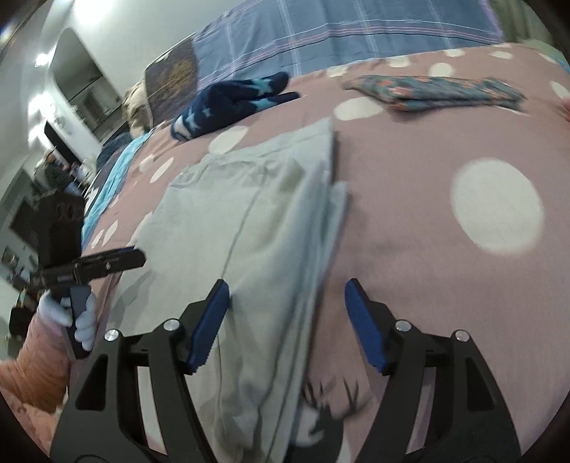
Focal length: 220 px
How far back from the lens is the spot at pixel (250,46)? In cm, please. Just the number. 71.9
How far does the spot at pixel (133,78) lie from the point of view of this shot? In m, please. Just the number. 1.115
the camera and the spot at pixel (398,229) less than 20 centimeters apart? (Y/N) Y.
